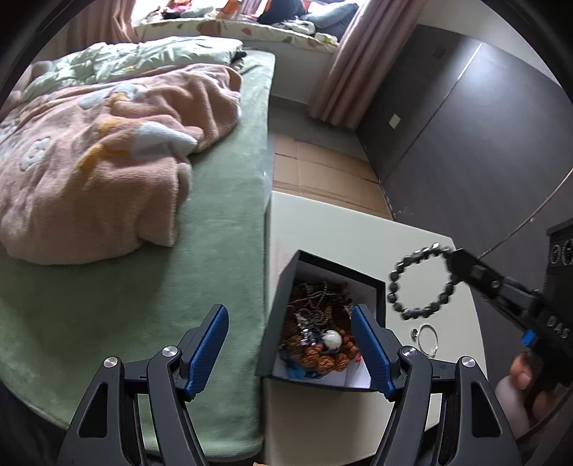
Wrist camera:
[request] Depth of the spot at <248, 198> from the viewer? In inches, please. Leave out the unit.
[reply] 11.7
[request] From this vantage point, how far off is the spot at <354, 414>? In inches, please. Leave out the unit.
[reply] 7.2
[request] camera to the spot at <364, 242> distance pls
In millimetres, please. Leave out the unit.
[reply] 323
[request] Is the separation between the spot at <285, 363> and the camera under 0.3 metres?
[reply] Yes
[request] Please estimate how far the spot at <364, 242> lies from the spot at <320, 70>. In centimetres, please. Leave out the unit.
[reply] 154.8
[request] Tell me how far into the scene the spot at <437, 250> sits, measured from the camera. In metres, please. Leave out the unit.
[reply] 0.128
